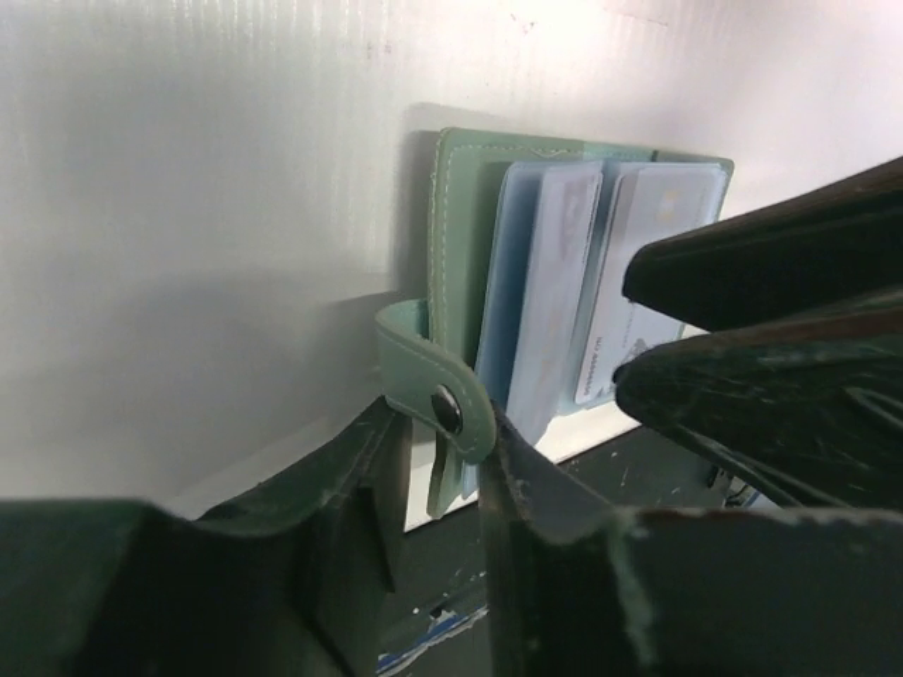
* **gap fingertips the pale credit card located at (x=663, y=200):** 11.0 cm
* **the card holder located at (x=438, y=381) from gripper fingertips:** 3.5 cm
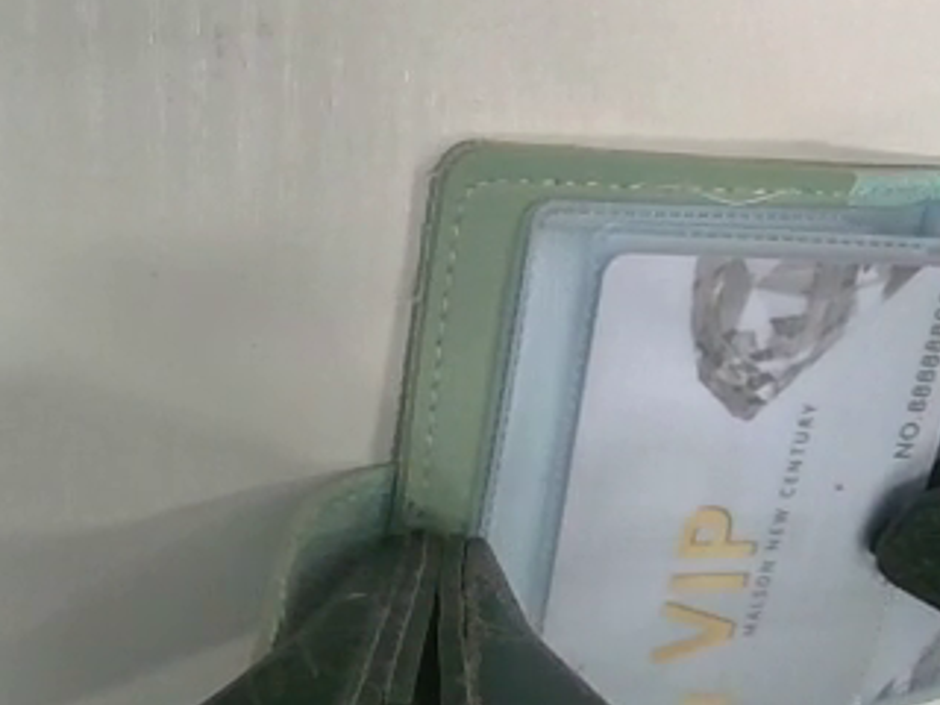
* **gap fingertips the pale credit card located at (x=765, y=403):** 4.8 cm
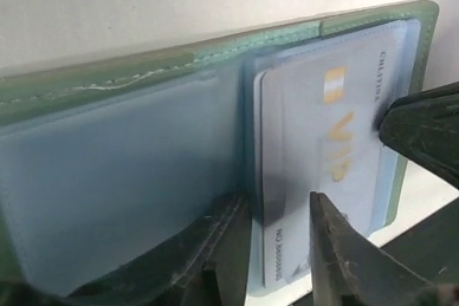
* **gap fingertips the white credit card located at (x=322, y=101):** 3.4 cm
